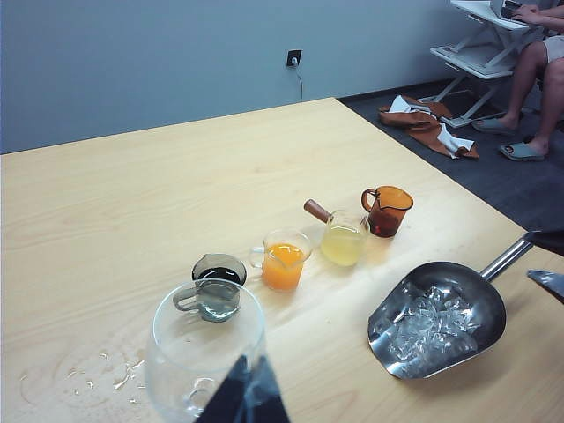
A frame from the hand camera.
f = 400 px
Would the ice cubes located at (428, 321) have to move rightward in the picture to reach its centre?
no
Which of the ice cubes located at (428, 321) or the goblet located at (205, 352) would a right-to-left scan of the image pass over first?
the ice cubes
